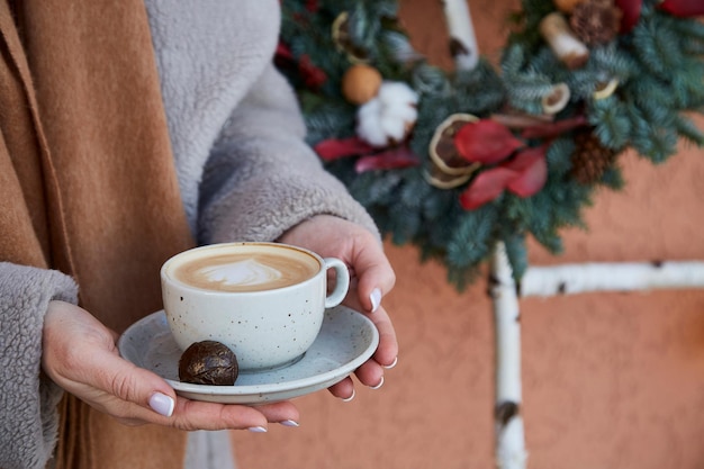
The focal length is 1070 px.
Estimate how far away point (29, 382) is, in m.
0.644
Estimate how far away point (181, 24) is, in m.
0.785
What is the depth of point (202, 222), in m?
0.826
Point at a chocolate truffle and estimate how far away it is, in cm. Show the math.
Location: (208, 364)
Edges: (179, 362), (238, 367)
Size in pixels = √((238 − 179)² + (367 − 362)²) = 59 px
Physical size ≈ 3.5 cm
Depth = focal length × physical size ÷ size in pixels = 1070 × 3.5 ÷ 59 = 63.5 cm
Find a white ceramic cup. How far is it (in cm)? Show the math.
Location: (251, 298)
Edges: (163, 296), (341, 300)
Size in pixels = √((341 − 163)² + (300 − 296)²) = 178 px
Physical size ≈ 10.9 cm
Depth = focal length × physical size ÷ size in pixels = 1070 × 10.9 ÷ 178 = 65.5 cm
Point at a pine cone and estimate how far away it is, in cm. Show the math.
Location: (590, 158)
Edges: (590, 129), (590, 183)
Size in pixels = 183 − 129 = 54 px
Physical size ≈ 4.8 cm
Depth = focal length × physical size ÷ size in pixels = 1070 × 4.8 ÷ 54 = 95.1 cm
